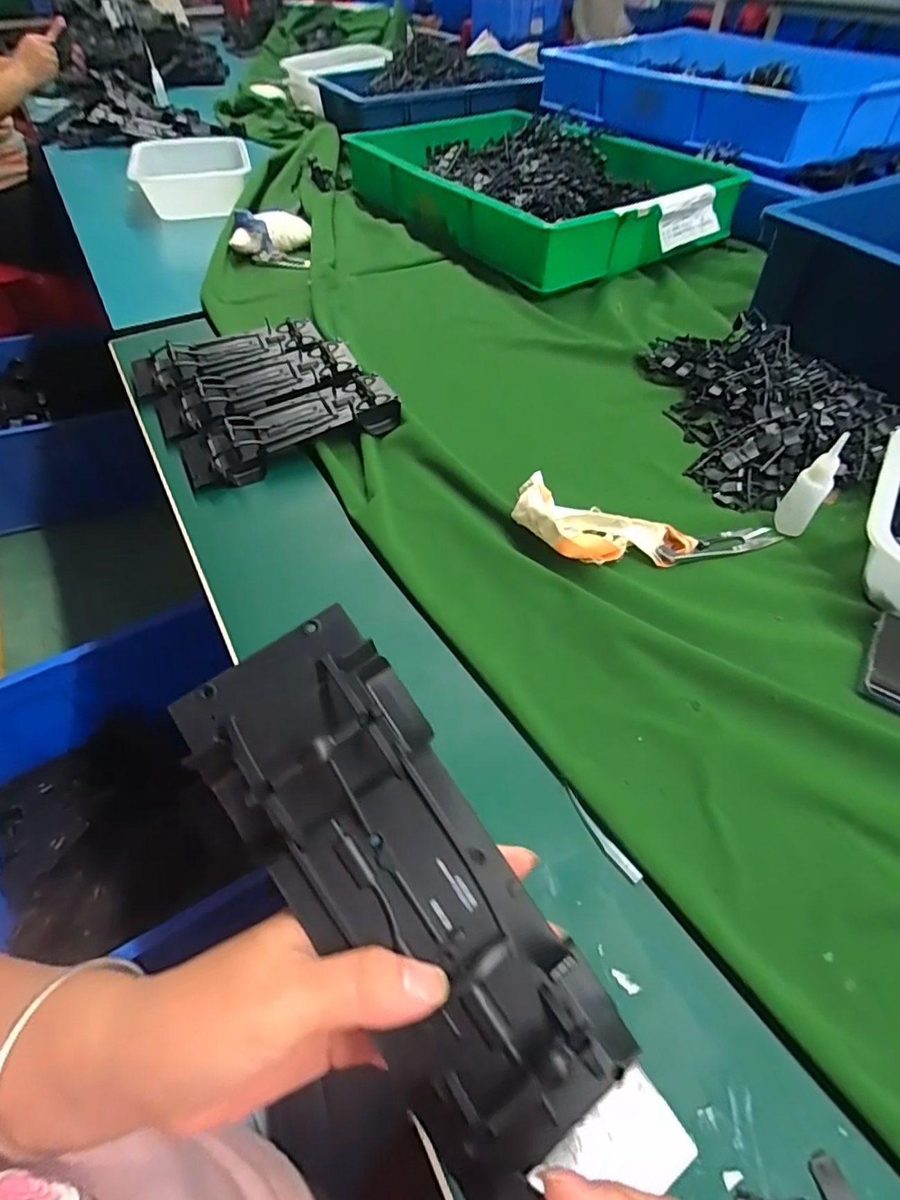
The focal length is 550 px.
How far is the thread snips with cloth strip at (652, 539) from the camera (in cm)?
41.3
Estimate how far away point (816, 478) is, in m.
0.397
